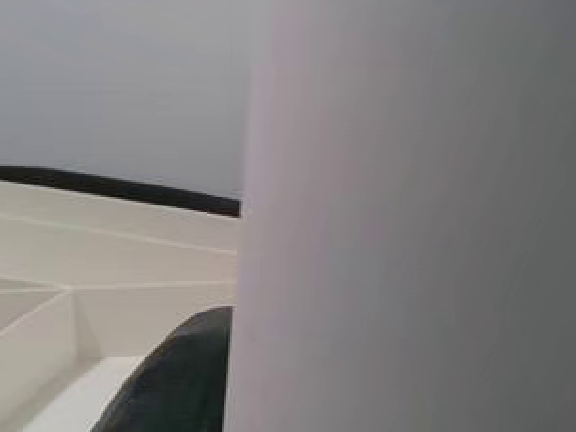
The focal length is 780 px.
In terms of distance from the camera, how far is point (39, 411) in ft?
1.05

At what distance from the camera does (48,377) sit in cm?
34.1

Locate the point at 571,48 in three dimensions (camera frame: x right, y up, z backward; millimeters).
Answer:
(17, 10, -47)

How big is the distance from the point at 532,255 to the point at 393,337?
1.1 centimetres

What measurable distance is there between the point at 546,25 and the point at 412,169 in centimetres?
1.2

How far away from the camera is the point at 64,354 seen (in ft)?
1.15

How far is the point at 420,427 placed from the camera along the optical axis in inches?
2.17

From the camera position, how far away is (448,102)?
50 millimetres

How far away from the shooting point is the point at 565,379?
0.05m

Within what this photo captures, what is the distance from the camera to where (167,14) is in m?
0.54

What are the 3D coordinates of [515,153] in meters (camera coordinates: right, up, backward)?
(0.015, 0.004, -0.049)

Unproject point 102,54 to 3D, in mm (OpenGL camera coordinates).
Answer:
(-132, 115, -568)

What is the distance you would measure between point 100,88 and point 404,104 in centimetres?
55.0

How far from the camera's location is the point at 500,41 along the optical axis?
0.05 m

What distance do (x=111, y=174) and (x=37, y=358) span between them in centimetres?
27.1

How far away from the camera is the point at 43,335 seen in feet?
1.13

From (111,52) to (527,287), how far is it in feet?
1.79
